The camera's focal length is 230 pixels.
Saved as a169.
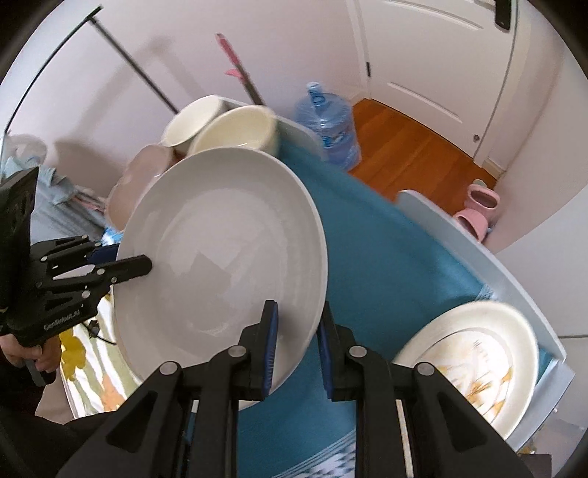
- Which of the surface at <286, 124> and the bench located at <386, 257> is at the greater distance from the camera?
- the surface at <286, 124>
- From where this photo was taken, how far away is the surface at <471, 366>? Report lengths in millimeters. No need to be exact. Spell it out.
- one hundred thirty-eight millimetres
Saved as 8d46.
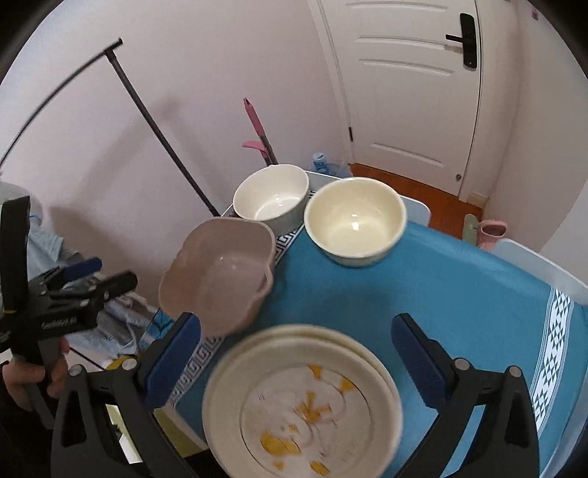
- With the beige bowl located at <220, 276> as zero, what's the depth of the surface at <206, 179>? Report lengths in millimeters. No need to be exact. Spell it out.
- four hundred forty-six millimetres
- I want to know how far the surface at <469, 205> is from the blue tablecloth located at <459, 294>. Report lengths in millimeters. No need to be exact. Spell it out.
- one thousand two hundred sixty-four millimetres
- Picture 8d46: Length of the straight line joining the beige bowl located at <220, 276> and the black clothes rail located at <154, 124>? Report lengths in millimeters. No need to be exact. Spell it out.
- four hundred fifteen millimetres
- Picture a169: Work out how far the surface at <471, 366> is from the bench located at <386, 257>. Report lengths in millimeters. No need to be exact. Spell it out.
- one hundred thirty-nine millimetres
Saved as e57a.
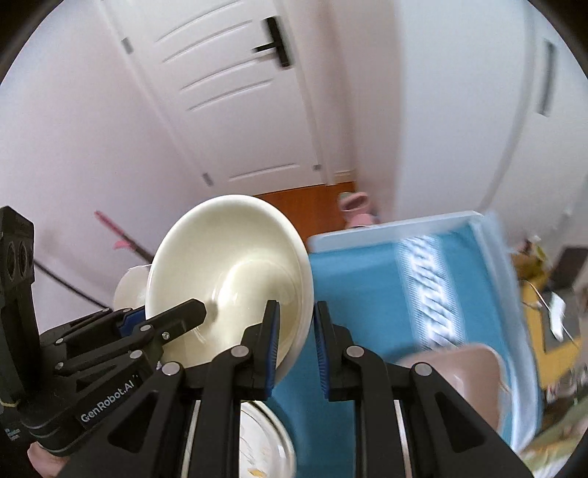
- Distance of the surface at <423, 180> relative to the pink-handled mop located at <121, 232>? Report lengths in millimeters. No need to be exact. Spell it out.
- eight hundred sixteen millimetres
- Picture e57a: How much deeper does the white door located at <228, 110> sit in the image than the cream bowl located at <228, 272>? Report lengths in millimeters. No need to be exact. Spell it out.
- eight hundred thirty-eight millimetres
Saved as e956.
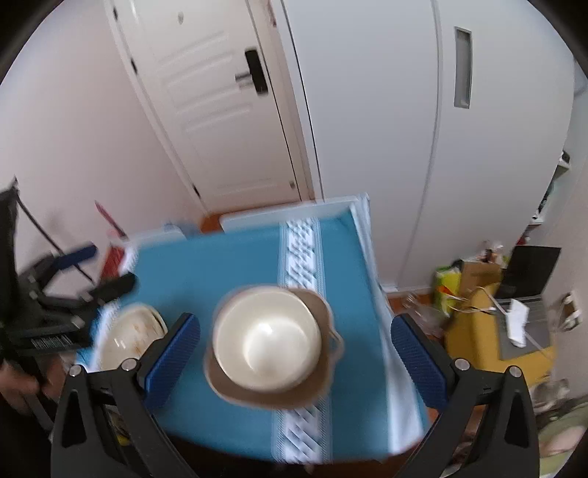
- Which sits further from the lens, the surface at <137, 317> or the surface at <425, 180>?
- the surface at <425, 180>
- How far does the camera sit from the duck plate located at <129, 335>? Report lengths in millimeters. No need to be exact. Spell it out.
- three hundred twenty-one millimetres
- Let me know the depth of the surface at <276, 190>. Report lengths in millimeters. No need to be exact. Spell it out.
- one thousand five hundred sixty millimetres
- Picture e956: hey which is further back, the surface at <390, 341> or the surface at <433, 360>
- the surface at <390, 341>
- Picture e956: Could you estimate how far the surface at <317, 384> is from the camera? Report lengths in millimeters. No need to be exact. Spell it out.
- one hundred ninety-four millimetres
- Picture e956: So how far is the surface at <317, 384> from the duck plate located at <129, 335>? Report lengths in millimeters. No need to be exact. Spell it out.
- three hundred fifty-seven millimetres
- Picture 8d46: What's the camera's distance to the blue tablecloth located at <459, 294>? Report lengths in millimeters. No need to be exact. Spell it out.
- two hundred two millimetres
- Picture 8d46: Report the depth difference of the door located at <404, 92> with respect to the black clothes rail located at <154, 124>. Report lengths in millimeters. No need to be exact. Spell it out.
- four hundred thirty-two millimetres
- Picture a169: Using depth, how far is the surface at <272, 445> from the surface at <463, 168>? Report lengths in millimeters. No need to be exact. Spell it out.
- one thousand three hundred fifty-four millimetres
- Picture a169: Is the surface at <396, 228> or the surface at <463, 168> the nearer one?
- the surface at <396, 228>
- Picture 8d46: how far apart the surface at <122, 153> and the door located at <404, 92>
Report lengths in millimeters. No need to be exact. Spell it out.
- one thousand two hundred thirty-nine millimetres
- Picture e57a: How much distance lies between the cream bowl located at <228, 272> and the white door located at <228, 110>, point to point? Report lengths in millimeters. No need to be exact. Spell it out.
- one thousand one hundred seventy-six millimetres
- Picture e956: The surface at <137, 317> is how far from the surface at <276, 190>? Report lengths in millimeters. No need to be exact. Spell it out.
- one thousand three hundred sixty millimetres
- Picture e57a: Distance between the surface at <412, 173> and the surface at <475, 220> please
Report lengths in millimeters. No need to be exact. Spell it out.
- one hundred ninety-five millimetres
